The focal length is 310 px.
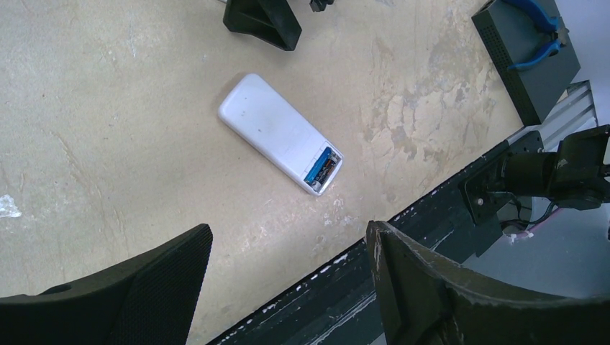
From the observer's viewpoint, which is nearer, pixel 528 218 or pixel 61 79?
pixel 61 79

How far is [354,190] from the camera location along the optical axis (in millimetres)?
353

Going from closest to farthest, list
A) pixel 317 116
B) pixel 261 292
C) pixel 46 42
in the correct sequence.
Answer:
pixel 46 42 → pixel 261 292 → pixel 317 116

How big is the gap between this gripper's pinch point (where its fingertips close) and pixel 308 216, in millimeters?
181

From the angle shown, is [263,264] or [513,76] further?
[513,76]

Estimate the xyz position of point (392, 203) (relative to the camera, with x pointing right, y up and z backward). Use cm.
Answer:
(10.1, -3.4, -37.8)

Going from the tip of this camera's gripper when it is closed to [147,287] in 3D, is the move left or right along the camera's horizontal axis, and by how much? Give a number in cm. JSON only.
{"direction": "left", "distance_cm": 4.0}

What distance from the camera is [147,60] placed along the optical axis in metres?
0.259

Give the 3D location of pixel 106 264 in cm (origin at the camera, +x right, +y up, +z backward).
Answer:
(-16.5, -7.2, -24.7)

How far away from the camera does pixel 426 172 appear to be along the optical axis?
0.403m

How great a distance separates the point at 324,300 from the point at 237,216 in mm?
135

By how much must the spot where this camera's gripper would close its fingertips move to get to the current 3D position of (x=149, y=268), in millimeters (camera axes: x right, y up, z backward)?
(-40, -3, 57)

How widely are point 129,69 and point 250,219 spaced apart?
16.6 centimetres

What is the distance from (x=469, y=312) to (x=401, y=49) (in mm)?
374

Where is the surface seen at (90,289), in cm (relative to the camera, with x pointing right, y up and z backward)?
(-5.2, -2.7, -7.3)

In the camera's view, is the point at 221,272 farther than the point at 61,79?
Yes

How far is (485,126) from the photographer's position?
0.455 metres

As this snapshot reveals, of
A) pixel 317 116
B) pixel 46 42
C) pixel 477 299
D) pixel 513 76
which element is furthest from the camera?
pixel 513 76

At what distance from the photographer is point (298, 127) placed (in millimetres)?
302

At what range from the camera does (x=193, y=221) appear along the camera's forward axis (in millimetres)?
277

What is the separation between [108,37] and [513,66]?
483mm

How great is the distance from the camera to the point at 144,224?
25.9 cm

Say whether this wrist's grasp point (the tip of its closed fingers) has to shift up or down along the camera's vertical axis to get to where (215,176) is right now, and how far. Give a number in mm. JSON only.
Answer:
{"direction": "up", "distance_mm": 23}

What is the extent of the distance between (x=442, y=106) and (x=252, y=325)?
353 mm

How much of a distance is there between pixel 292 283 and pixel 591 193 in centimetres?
34.4

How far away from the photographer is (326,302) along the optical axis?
0.335 meters

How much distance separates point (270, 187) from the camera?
0.308 metres
